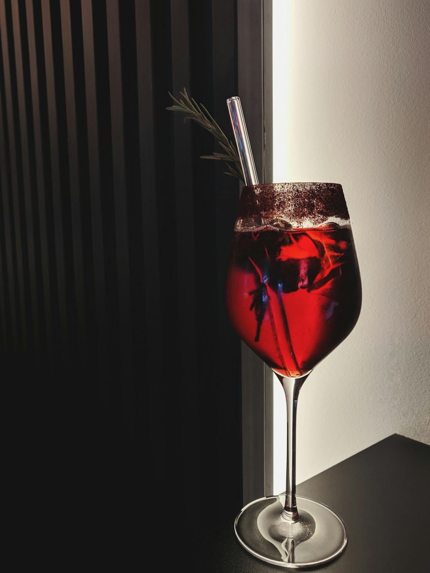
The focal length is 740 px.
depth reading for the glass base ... 427 mm.
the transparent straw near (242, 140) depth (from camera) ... 465 mm.
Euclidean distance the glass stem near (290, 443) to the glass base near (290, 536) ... 52 mm.
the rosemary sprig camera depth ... 512 mm.
